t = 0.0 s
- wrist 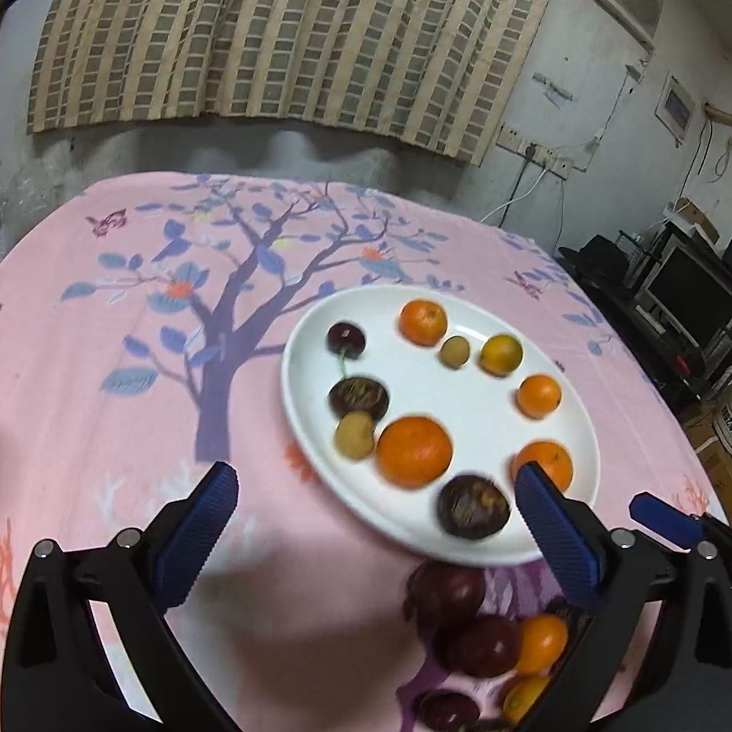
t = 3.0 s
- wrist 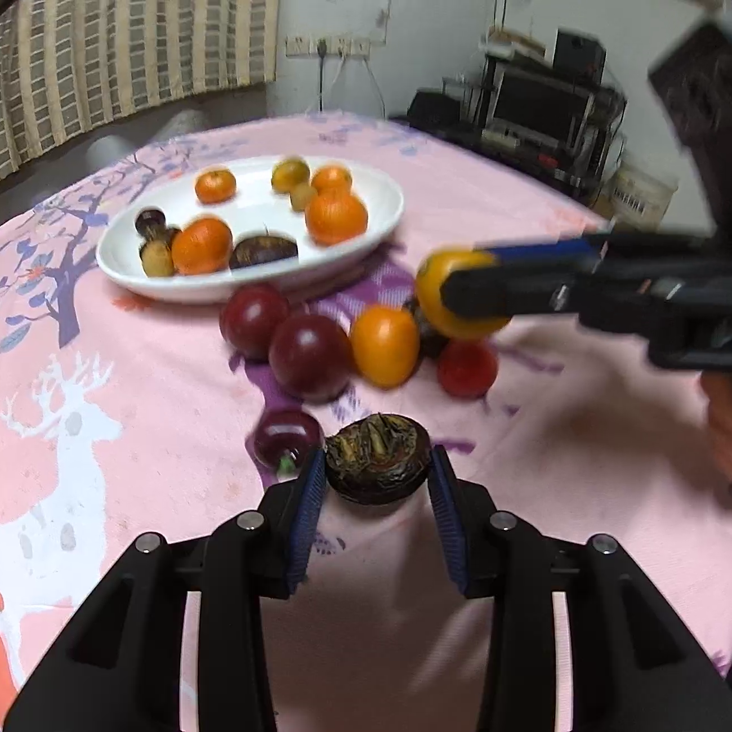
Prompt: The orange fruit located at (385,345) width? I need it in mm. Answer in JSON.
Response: {"estimate_mm": 33}

